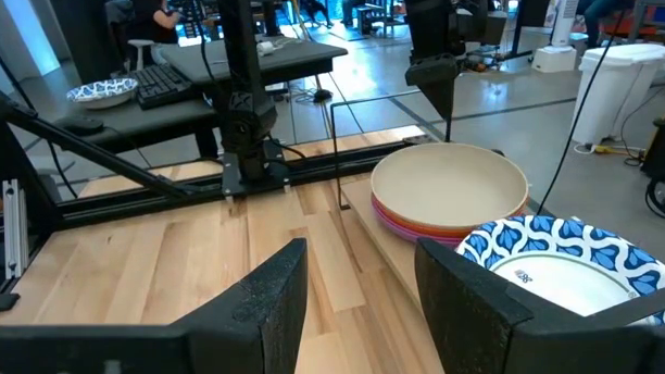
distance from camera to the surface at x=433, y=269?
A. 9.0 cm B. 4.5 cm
A
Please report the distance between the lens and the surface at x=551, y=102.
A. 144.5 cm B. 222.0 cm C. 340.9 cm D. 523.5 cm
C
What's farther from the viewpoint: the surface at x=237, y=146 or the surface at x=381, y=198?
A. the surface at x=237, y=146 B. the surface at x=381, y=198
A
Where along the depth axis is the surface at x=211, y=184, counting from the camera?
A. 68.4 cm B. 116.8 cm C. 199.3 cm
A
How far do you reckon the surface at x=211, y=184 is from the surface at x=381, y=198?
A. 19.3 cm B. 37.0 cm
B
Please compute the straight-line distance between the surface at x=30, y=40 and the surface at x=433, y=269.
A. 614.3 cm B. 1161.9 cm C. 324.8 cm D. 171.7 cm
A
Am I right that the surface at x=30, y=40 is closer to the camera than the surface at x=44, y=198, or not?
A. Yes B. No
B
